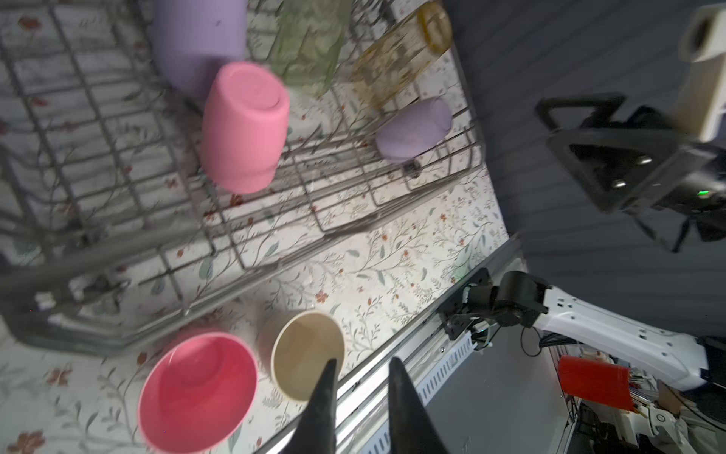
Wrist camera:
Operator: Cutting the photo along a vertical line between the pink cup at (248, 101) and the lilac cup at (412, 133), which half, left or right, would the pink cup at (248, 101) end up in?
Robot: Left.
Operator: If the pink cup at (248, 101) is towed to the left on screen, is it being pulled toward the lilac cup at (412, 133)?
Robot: No.
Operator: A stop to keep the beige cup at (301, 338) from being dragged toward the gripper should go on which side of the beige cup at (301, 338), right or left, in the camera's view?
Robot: Right.
